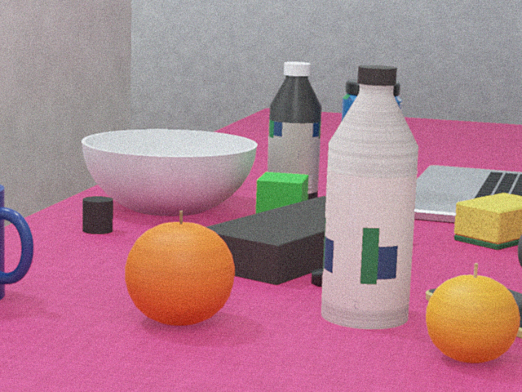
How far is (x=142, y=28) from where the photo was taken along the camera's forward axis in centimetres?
457.3

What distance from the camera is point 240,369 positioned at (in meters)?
0.828

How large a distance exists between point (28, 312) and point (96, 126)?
1266mm

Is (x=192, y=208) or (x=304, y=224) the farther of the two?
(x=192, y=208)

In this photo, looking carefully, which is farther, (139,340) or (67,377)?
(139,340)

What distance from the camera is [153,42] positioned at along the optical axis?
14.934ft

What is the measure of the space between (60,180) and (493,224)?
3.362 ft

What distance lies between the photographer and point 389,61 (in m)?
4.001

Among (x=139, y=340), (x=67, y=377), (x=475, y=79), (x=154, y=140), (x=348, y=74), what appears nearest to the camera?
(x=67, y=377)

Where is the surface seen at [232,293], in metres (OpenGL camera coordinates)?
(-0.025, -0.083, -1.014)

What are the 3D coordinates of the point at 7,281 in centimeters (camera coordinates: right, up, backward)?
(-20.1, -6.8, -95.1)

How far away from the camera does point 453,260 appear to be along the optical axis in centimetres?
115.4

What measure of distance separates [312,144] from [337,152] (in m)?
0.452

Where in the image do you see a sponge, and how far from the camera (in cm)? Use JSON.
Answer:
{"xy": [489, 221], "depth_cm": 120.1}

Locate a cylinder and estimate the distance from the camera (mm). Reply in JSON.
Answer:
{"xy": [97, 215], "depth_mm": 1205}

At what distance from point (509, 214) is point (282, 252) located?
28.2cm

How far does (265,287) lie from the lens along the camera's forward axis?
1.035 meters

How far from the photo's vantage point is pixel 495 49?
3.784 meters

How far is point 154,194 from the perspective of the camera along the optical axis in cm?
125.9
